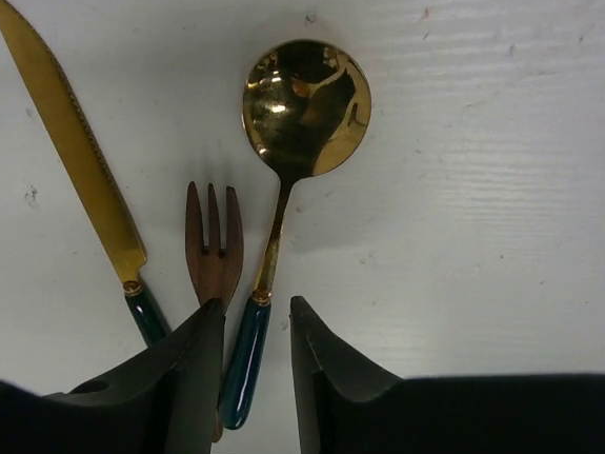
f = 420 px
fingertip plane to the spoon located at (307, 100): 3.6 cm
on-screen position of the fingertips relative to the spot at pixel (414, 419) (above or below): above
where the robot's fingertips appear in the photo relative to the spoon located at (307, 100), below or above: below
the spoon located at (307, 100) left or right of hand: right
